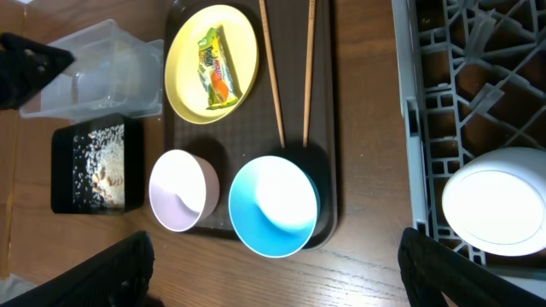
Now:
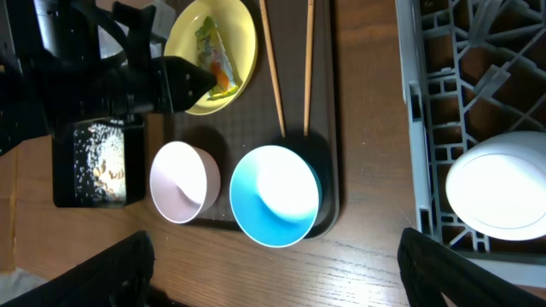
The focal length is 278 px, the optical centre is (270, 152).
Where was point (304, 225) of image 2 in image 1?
[303, 236]
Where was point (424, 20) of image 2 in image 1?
[421, 36]
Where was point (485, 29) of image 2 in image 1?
[480, 47]
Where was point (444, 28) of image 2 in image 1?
[441, 45]
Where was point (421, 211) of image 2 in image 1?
[418, 224]
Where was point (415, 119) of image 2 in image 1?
[412, 134]
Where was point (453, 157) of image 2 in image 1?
[450, 171]
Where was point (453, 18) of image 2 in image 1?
[449, 35]
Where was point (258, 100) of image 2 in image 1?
[257, 110]
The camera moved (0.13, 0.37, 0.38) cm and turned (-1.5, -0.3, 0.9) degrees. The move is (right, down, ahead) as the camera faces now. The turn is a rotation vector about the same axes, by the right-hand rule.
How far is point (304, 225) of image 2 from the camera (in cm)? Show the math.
Match in image 1: (303, 236)
Lens distortion: small
With the camera's turn undone = (303, 236) rotated by (1.5, 0.3, -0.9) degrees = (305, 228)
Disparity in y = 228 - 225 = 3 px, too small to triangulate
Depth by eye ≈ 32.3 cm
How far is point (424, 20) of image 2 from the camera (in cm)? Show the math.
Match in image 1: (421, 36)
Lens distortion: small
With the camera's turn undone = (421, 36) rotated by (1.5, 0.3, -0.9) degrees = (423, 25)
Disparity in y = 25 - 20 = 5 px, too small to triangulate
Depth by eye ≈ 28.5 cm
